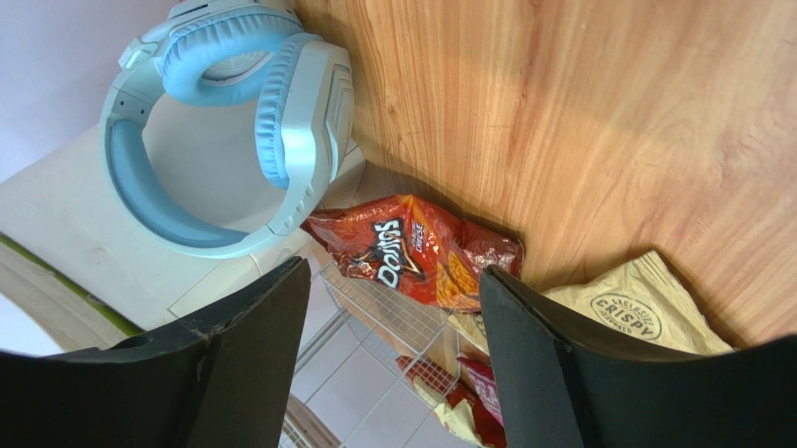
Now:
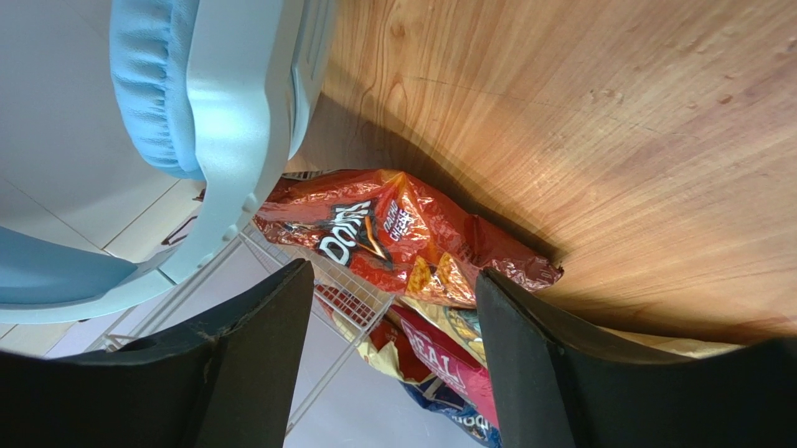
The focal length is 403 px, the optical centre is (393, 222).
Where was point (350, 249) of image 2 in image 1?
[397, 272]
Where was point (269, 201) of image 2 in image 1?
[331, 218]
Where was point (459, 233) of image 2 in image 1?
[451, 229]
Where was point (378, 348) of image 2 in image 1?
[453, 406]
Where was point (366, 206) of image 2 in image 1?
[396, 227]
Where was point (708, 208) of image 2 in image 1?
[555, 164]
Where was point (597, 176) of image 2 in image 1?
[504, 164]
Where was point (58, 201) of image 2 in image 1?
[223, 217]
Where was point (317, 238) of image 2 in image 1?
[375, 268]
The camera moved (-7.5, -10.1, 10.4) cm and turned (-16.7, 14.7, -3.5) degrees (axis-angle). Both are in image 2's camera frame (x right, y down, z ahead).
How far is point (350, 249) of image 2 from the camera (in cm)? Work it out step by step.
In image 1: (397, 272)
Lens distortion: small
Corrected for the turn = (397, 272) rotated by (16.7, -14.7, 3.5) degrees = (291, 150)
Shift in y = 150 - 249 = -99 px
Pixels from centre = 150 - 222 = -72 px
Depth = (focal length · move down - pixels from centre · move ahead) / shift = (403 · (-10.1) - (-72) · 10.4) / (-99) = (-4070.3 - (-748.8)) / (-99) = -3321.5 / (-99) = 33.6 cm
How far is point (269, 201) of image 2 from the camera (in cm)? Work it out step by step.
In image 1: (331, 218)
Lens distortion: small
Corrected for the turn = (331, 218) rotated by (16.7, -14.7, 3.5) degrees = (216, 83)
Shift in y = 83 - 201 = -118 px
Pixels from centre = 83 - 222 = -139 px
Depth = (focal length · move down - pixels from centre · move ahead) / shift = (403 · (-10.1) - (-139) · 10.4) / (-118) = (-4070.3 - (-1445.6)) / (-118) = -2624.7 / (-118) = 22.2 cm
